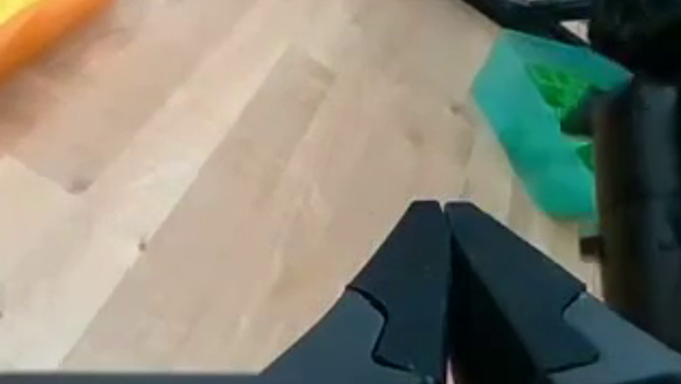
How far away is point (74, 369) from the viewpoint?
341 mm

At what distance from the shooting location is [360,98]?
0.579 metres

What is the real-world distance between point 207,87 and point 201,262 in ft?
0.470

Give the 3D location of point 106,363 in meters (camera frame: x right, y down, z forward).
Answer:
(-0.112, 0.081, 0.350)

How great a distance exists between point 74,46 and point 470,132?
343 millimetres

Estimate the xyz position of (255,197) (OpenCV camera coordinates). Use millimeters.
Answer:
(-54, 3, 458)

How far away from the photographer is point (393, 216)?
0.512 metres

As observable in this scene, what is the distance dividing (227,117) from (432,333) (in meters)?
0.435

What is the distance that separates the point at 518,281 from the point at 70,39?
441mm

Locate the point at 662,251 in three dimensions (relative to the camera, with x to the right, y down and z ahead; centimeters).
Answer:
(11.8, 2.2, 25.2)

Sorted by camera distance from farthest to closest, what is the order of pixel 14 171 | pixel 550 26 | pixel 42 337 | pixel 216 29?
pixel 550 26 > pixel 216 29 > pixel 14 171 > pixel 42 337

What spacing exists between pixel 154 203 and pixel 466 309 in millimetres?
353

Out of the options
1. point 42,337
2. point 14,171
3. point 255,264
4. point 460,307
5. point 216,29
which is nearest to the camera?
point 460,307

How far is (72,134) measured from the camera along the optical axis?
0.417m

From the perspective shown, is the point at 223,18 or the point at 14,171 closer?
the point at 14,171

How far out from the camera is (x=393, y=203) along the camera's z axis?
0.522 metres

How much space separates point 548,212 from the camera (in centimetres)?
61.4

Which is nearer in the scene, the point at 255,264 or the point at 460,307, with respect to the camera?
the point at 460,307

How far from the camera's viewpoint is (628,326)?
6.7 cm

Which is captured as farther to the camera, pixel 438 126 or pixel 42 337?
pixel 438 126

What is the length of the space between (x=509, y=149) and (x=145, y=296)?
0.374 meters

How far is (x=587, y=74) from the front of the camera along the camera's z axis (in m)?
0.732

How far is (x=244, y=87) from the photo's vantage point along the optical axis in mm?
516
